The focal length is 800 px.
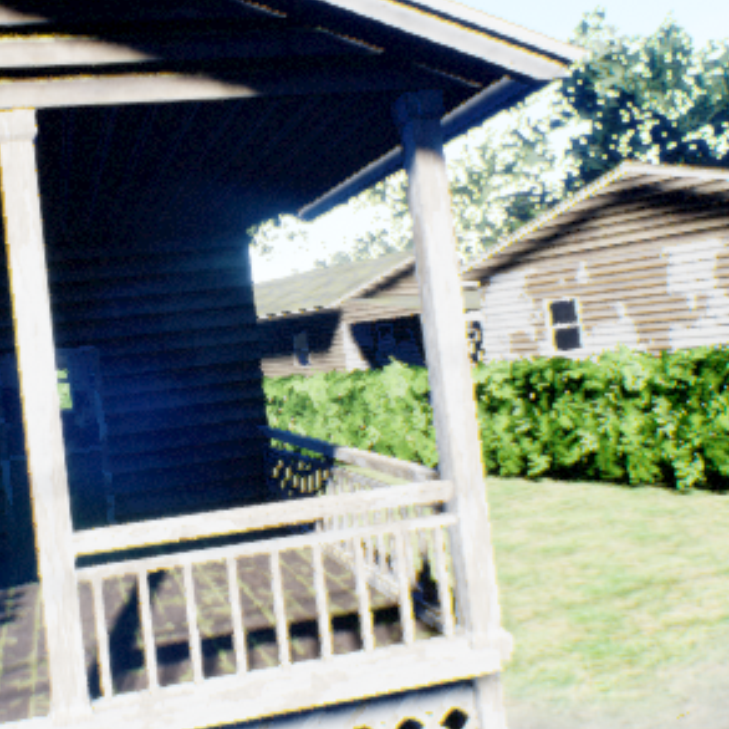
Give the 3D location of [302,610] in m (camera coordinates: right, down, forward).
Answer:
(-0.52, 1.86, 6.20)

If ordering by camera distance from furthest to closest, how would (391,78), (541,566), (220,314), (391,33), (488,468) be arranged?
(488,468), (541,566), (220,314), (391,78), (391,33)

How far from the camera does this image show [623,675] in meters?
7.37

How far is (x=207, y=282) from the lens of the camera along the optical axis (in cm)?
953

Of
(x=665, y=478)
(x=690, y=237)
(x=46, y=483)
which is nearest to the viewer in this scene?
(x=46, y=483)

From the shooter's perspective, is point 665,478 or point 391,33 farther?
point 665,478

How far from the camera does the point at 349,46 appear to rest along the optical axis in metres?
4.88

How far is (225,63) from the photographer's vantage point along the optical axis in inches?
180

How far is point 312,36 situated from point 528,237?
20434 mm

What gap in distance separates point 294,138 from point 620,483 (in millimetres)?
11397

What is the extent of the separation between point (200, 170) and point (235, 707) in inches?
155

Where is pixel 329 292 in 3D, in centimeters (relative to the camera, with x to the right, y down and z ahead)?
(-172, -318, 3448)

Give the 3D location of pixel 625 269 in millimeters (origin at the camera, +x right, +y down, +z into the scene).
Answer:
(6562, -2590, 22848)

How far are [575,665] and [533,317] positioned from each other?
1787cm

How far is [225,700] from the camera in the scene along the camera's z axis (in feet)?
14.7

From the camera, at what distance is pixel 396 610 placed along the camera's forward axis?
6123mm

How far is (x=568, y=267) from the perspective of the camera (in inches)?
940

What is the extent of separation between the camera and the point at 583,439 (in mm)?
15231

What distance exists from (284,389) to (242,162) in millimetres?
14784

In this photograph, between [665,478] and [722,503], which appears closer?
[722,503]

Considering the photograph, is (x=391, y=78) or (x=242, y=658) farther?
(x=391, y=78)

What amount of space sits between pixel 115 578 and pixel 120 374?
8.79 ft

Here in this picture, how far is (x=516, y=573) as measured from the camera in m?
10.4
